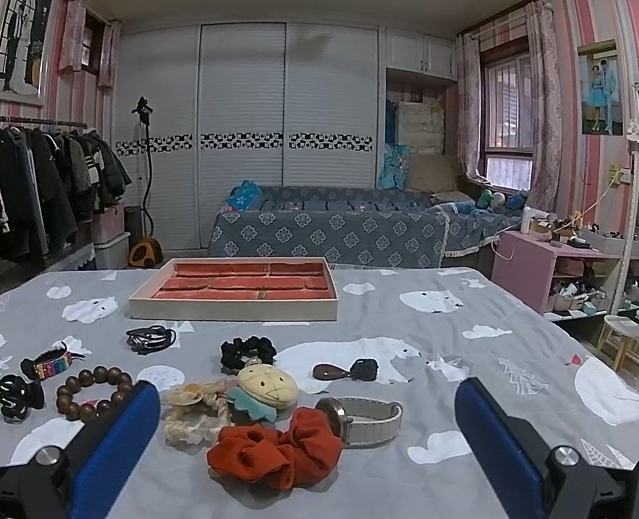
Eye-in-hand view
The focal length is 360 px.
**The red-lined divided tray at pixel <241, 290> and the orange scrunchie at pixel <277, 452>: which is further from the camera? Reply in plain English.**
The red-lined divided tray is further away.

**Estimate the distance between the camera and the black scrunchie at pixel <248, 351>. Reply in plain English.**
42.2 cm from the camera.

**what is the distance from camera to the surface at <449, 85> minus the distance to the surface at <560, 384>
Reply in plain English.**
Approximately 338.2 cm.

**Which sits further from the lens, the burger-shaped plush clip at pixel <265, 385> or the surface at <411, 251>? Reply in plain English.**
My answer is the surface at <411, 251>.

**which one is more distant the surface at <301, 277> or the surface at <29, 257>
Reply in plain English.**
The surface at <29, 257> sits farther back.

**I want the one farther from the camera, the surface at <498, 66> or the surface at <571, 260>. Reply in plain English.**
The farther one is the surface at <498, 66>.

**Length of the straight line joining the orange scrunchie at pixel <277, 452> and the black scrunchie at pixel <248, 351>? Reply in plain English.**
I'd say 21.2 cm.

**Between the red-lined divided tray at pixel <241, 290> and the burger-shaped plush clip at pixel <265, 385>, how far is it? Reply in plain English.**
Best guess: 36.1 cm.

